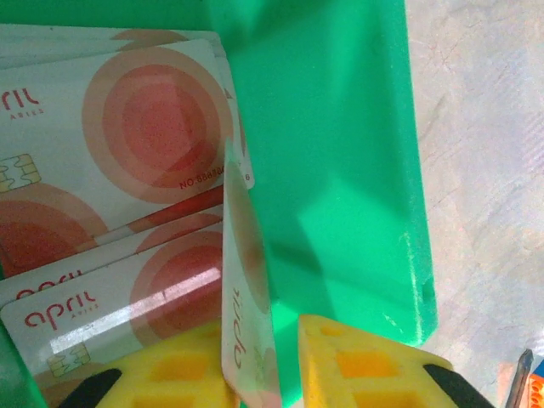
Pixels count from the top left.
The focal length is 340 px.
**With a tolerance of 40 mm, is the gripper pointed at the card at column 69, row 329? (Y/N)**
N

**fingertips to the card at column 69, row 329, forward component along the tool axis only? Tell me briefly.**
Roughly 11 mm.

